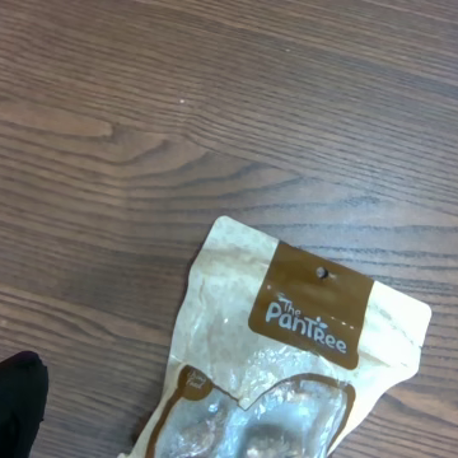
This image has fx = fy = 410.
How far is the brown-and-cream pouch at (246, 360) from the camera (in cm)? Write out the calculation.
Actual span ≈ 13.5 cm
Opposite edges: (173, 336), (373, 403)
Span in the image = √((373 - 173)² + (403 - 336)²) = 211 px
Depth = focal length × actual span / span in the image = 410 × 13.5 / 211 = 26.2 cm
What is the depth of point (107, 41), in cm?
28.9
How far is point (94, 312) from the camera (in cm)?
27.4
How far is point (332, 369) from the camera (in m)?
0.247
